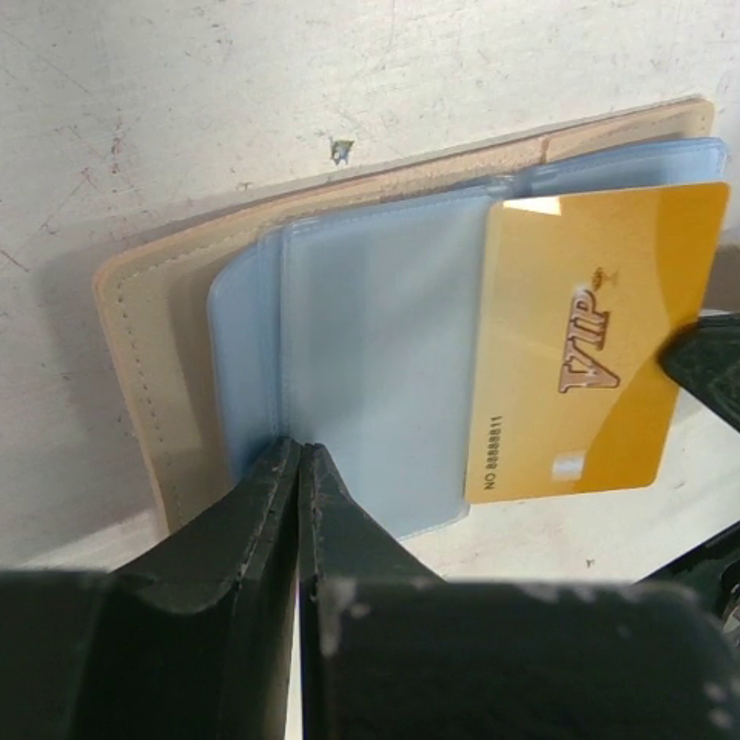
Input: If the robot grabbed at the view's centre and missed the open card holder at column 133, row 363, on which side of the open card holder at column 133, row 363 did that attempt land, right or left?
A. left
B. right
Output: B.
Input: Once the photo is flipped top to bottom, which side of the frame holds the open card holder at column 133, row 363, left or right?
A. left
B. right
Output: A.
